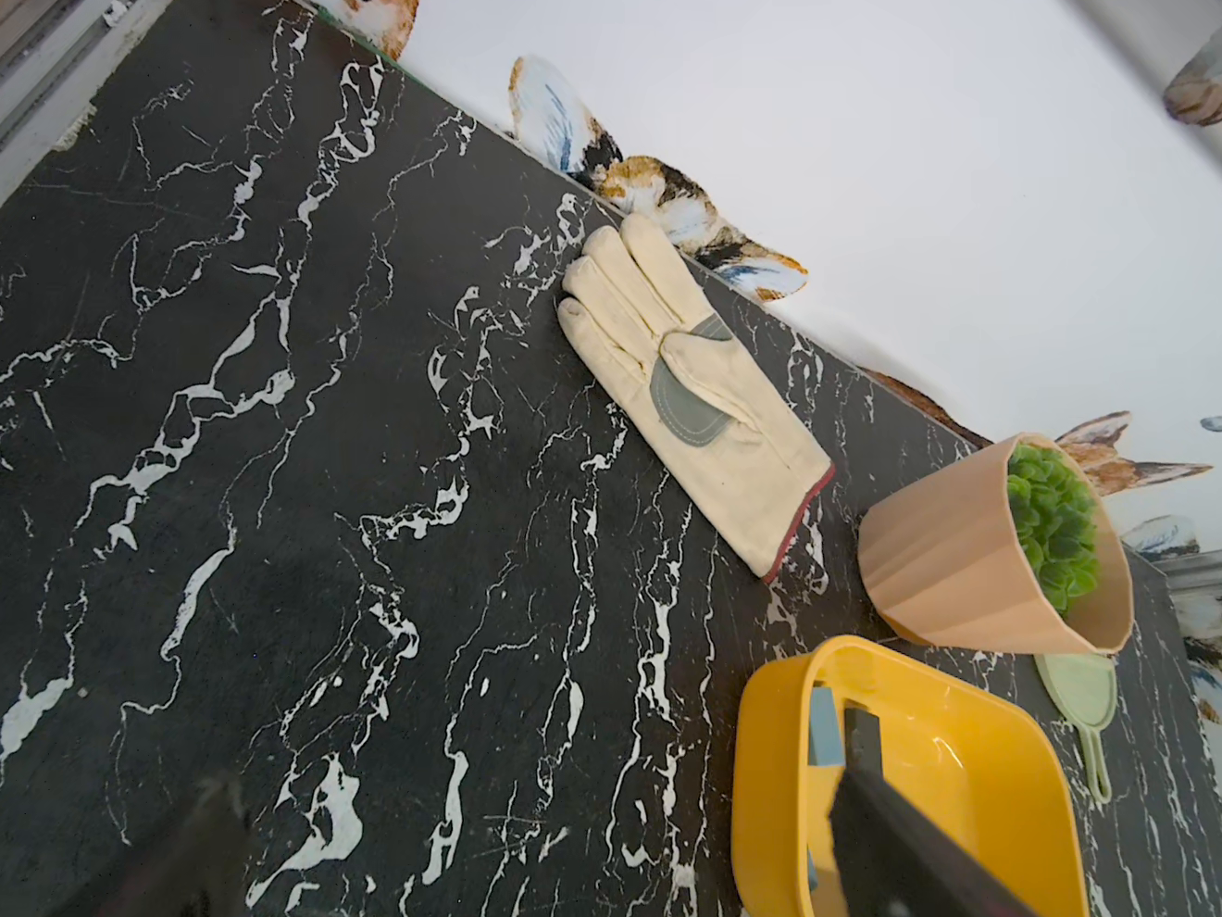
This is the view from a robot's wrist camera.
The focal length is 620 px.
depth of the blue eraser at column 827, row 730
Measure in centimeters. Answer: 40.0cm
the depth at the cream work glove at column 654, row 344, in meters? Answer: 0.442m
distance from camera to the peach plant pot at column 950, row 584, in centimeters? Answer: 41.0cm
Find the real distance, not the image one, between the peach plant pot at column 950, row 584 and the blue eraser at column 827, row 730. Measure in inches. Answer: 4.8in
